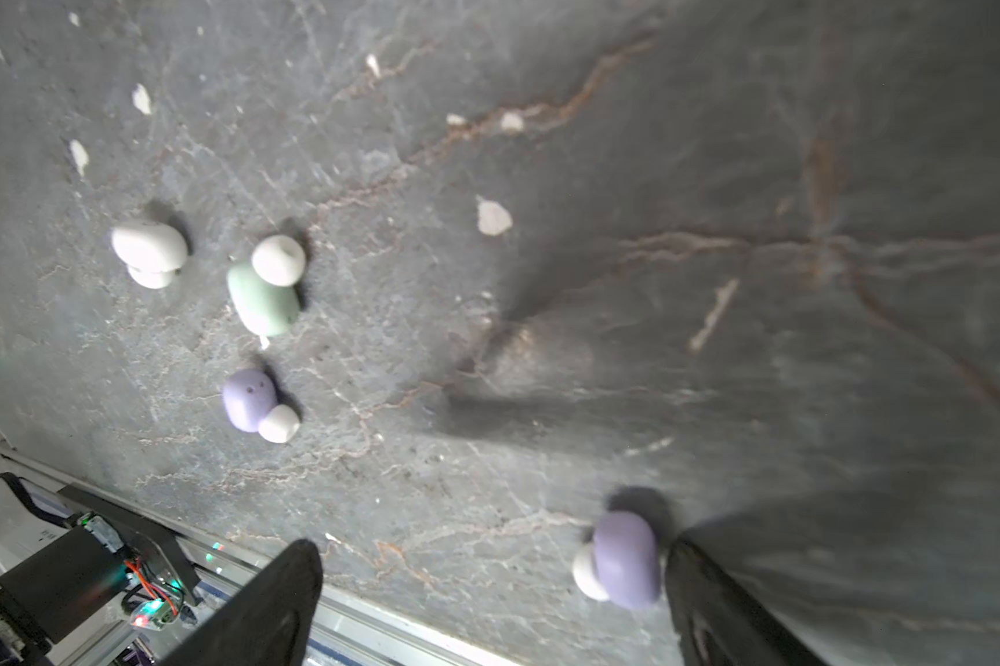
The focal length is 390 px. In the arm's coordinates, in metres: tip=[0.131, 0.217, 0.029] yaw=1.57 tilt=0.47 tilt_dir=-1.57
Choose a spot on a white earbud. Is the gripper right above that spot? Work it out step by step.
White earbud: pixel (149, 247)
Where the gripper would land: (523, 497)
Error right in the picture ≈ -0.121 m
Error up in the picture ≈ 0.056 m
Picture right, in the arm's axes = (cos(yaw), sin(yaw)) = (cos(1.57), sin(1.57)) = (0.001, 1.000)
Picture up, in the arm's axes = (-sin(yaw), cos(yaw)) = (-1.000, 0.001)
Move = error right * picture right + error up * picture up = -0.121 * (0.001, 1.000) + 0.056 * (-1.000, 0.001) = (-0.056, -0.121) m
New position = tip + move = (0.131, 0.217) + (-0.056, -0.121) = (0.075, 0.096) m
Length of the move = sqrt((-0.056)^2 + (-0.121)^2) = 0.133 m
Lined up (within 0.02 m)? 0.133 >= 0.02, so no
